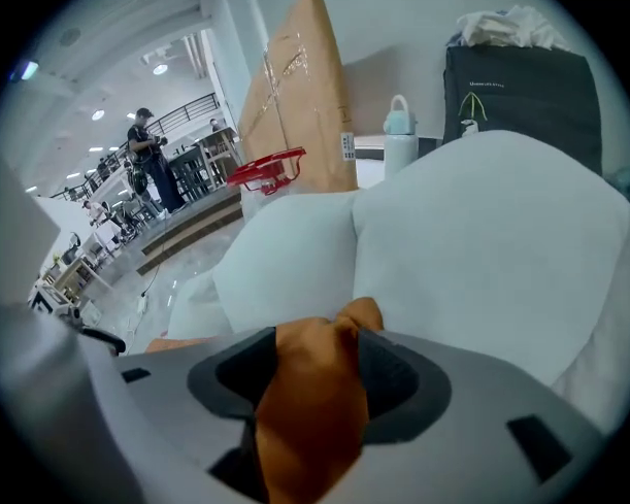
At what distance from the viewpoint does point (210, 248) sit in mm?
1209

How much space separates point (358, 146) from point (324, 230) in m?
0.745

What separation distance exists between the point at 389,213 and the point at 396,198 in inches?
0.56

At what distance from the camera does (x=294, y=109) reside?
42.1 centimetres

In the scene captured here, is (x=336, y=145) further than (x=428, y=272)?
Yes

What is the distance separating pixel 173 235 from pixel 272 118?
176.0cm

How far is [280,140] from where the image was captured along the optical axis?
2.100 ft

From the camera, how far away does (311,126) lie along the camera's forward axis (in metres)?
0.392

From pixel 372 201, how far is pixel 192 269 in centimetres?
137.7

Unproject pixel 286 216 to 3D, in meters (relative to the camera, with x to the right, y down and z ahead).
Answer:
(-0.034, -0.041, 0.179)

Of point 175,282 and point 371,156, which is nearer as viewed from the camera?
point 371,156

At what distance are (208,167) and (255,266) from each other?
2.474 m

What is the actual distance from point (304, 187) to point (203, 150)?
2.280 m

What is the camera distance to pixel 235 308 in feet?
0.657

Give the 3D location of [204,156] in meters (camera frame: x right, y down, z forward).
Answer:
(-1.482, -1.298, 1.653)

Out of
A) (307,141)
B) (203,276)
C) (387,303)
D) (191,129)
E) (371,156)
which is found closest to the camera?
(387,303)

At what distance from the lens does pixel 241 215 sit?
1548 mm

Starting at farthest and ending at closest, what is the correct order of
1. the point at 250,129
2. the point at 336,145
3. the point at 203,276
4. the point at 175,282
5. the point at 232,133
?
the point at 232,133 → the point at 250,129 → the point at 175,282 → the point at 336,145 → the point at 203,276

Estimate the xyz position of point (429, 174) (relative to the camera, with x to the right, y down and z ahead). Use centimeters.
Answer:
(8.9, -6.1, 9.9)

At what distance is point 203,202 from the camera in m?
1.768

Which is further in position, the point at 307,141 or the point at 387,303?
the point at 307,141

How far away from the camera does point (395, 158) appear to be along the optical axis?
310 millimetres

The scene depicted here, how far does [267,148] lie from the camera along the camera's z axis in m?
0.882
